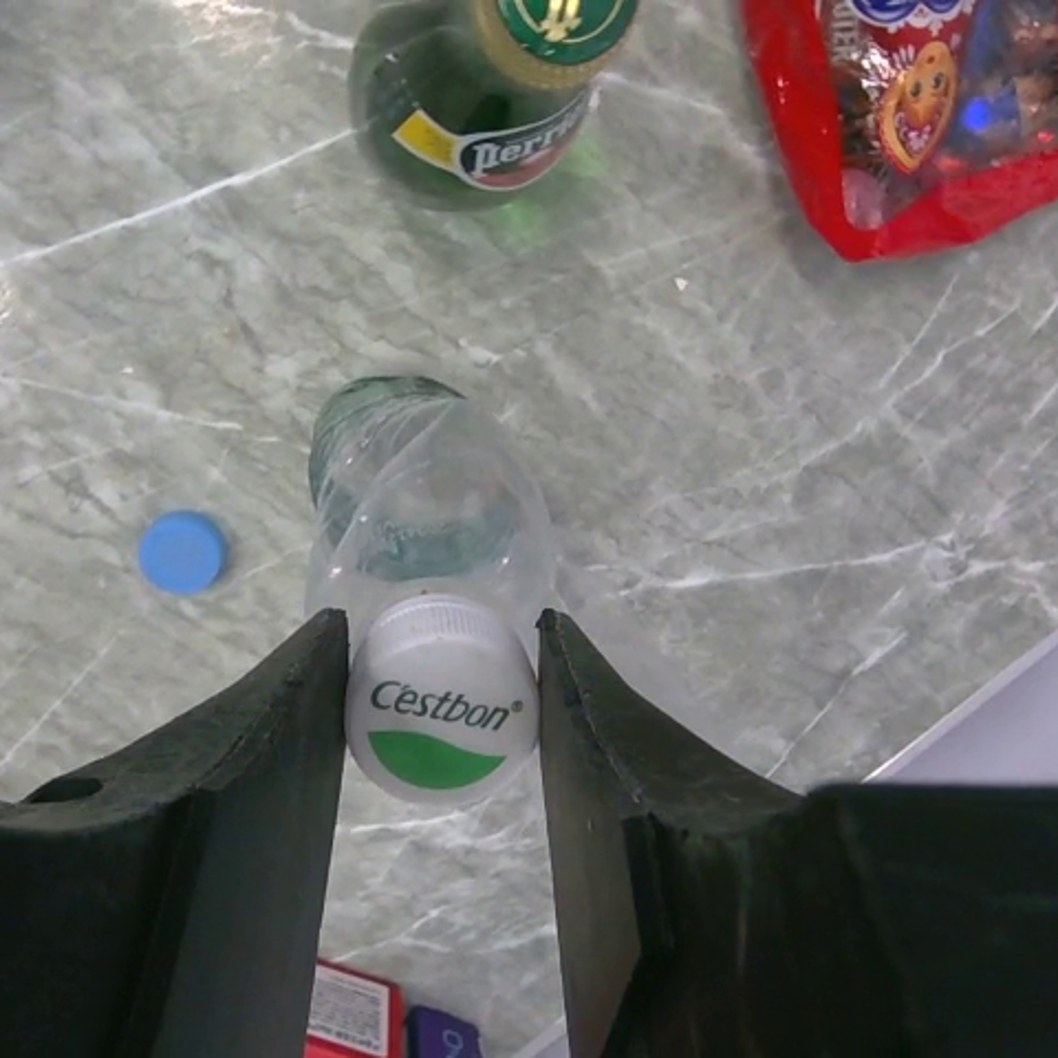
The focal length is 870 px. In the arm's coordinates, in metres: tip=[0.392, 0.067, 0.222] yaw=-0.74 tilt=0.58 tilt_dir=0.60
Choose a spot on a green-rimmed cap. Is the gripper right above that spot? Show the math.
Green-rimmed cap: pixel (439, 710)
Where the gripper would land: (441, 631)
Offset right in the image ≈ -0.002 m
Offset up in the image ≈ -0.007 m
Image right, in the arm's axes = (cos(yaw), sin(yaw)) = (cos(-0.74), sin(-0.74)) = (0.738, -0.674)
Image up, in the arm's axes = (-sin(yaw), cos(yaw)) = (0.674, 0.738)
Move = offset right · image right + offset up · image up = -0.002 · (0.738, -0.674) + (-0.007) · (0.674, 0.738) = (-0.006, -0.004) m
Target = tip + move = (0.392, 0.067) + (-0.006, -0.004) = (0.386, 0.063) m
Distance to move = √((-0.006)² + (-0.004)²) = 0.007 m
Lined up (within 0.02 m)? 0.007 < 0.02, so yes
